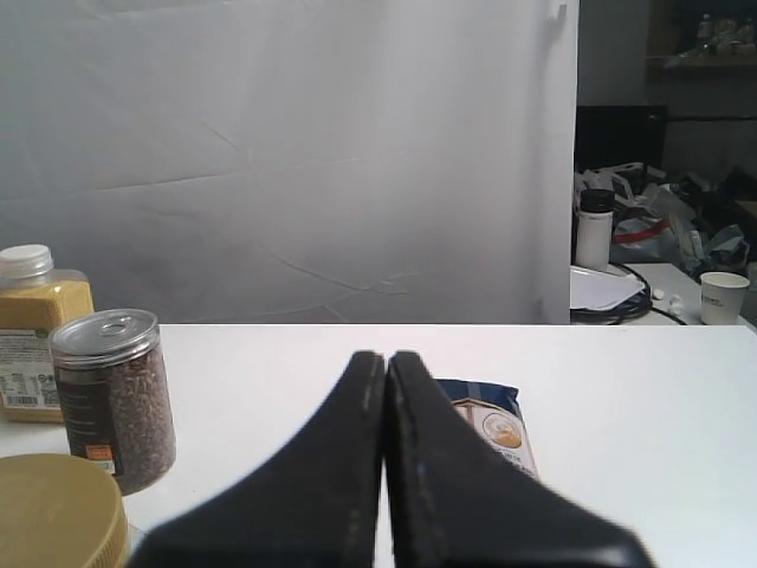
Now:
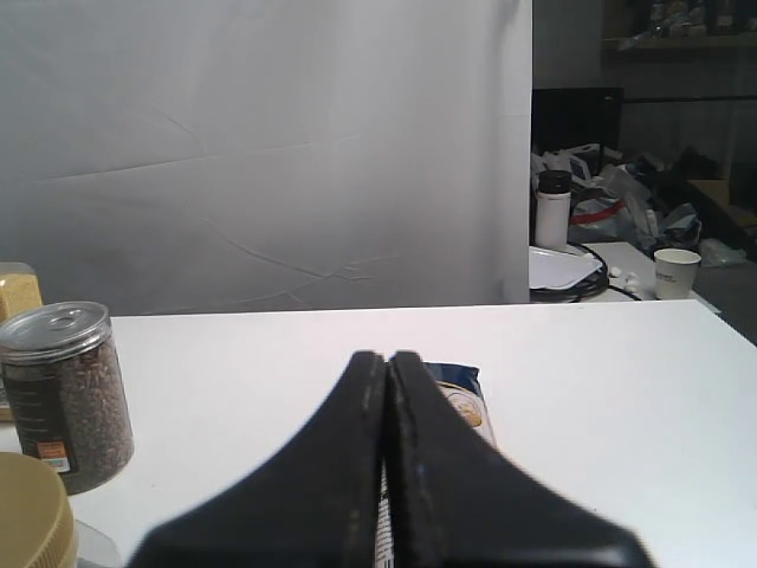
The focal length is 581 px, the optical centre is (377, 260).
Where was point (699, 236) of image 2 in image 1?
[746, 258]
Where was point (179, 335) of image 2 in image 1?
[220, 344]
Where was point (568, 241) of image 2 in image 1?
[610, 261]
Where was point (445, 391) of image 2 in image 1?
[482, 410]
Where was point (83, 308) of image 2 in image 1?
[133, 315]
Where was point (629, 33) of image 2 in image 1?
[675, 51]
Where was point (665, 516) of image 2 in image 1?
[710, 548]
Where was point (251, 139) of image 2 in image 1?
[294, 154]
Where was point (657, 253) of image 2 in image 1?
[703, 276]
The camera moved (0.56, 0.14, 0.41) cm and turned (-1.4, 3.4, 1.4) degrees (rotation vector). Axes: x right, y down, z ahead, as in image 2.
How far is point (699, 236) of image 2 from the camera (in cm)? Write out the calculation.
Same point in image 1: (746, 258)
Lens distortion: small
Corrected for the turn = (746, 258) rotated by (1.4, -3.4, -1.4) degrees = (699, 236)
Parallax in x = 699 − 699 = 0 px, too small to triangulate
Depth by eye ≈ 313.3 cm
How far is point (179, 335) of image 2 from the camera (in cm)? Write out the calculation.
Same point in image 1: (220, 344)
Lens distortion: small
Corrected for the turn = (220, 344) rotated by (1.4, -3.4, -1.4) degrees = (185, 335)
Parallax in x = 185 − 179 = 6 px, too small to triangulate
Depth by eye ≈ 66.5 cm
